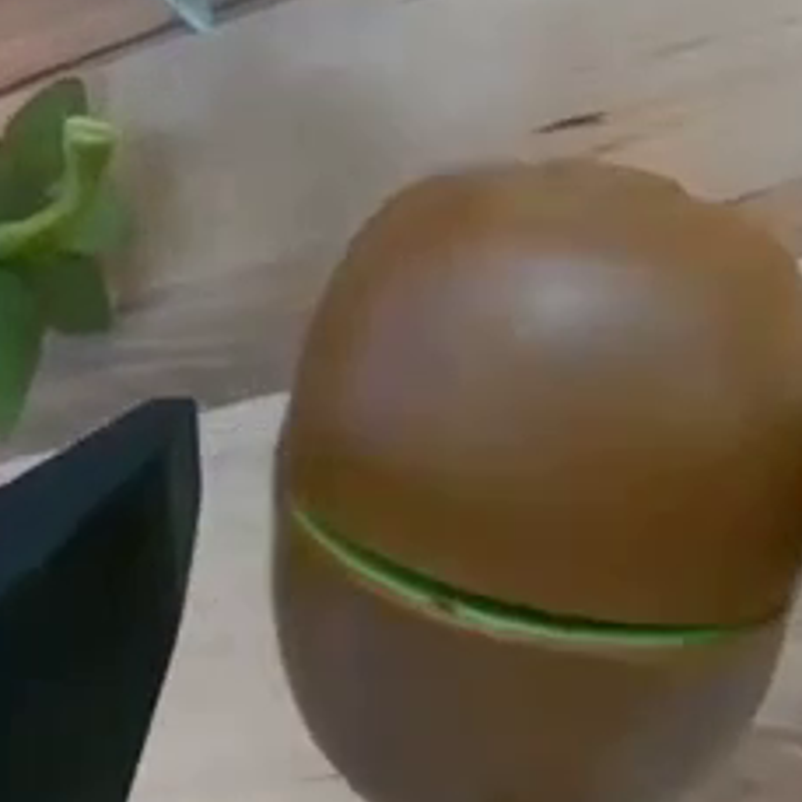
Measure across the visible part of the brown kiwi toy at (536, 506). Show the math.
True span ≈ 4.8 cm
Endpoints: (280, 443), (800, 572)
Apparent span = √((800 − 280)² + (572 − 443)²) = 536 px
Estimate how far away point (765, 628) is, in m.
0.101
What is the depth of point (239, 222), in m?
0.136
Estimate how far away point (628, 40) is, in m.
0.126
